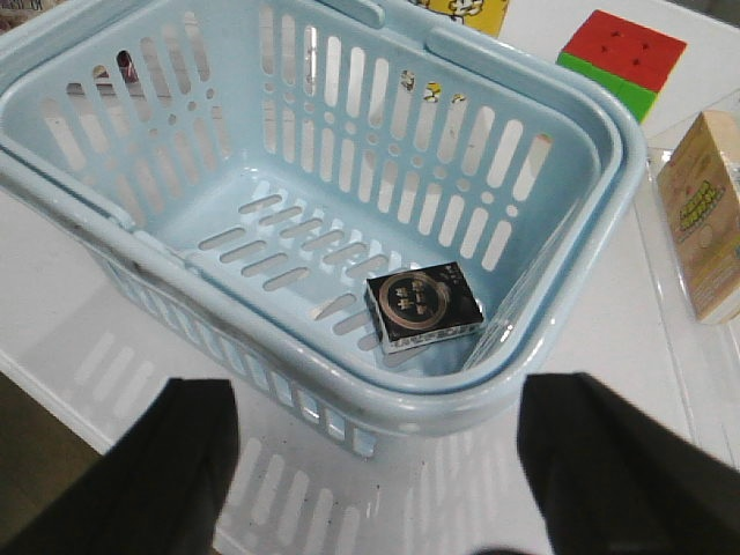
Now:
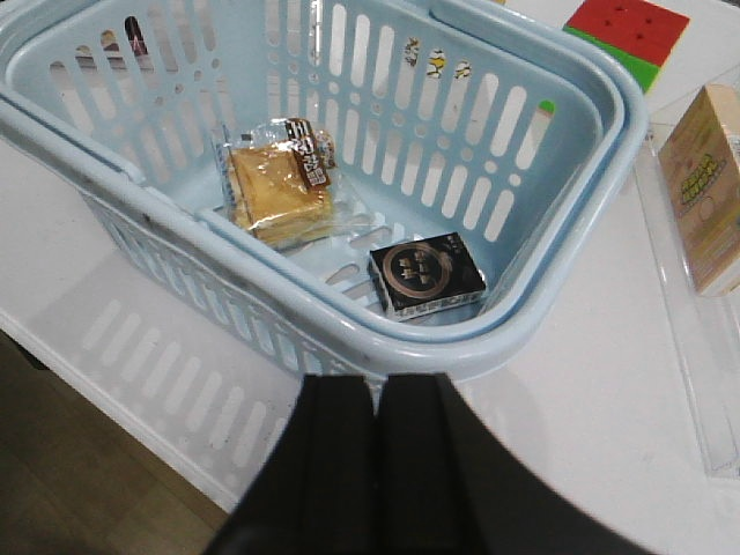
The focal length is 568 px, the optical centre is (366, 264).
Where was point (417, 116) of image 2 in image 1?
[414, 147]
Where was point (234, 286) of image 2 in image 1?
[223, 332]
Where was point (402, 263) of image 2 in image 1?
[399, 292]
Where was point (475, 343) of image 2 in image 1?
[473, 396]
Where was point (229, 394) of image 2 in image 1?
hidden
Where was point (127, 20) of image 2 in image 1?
[119, 53]
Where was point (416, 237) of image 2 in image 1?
[413, 266]
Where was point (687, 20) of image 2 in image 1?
[684, 45]
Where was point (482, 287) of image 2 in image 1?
[480, 318]
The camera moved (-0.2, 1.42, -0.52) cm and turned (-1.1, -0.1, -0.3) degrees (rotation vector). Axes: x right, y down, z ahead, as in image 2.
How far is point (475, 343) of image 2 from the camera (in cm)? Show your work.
Same point in image 1: (473, 396)
Lens distortion: small
Corrected for the turn = (473, 396) rotated by (1.1, 0.1, 0.3) degrees = (473, 385)
Disparity in y = 385 - 343 = 42 px
Pixels from centre = 385 - 264 = 121 px
Depth = (focal length × move down - pixels from centre × move ahead) / disparity = (568 × 1.42 - 121 × (-0.52)) / 42 = (806.56 - (-62.92)) / 42 = 869.48 / 42 = 20.7 cm
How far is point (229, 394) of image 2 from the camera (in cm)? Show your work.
Same point in image 1: hidden, so can't triangulate
Estimated depth ≈ 38.5 cm
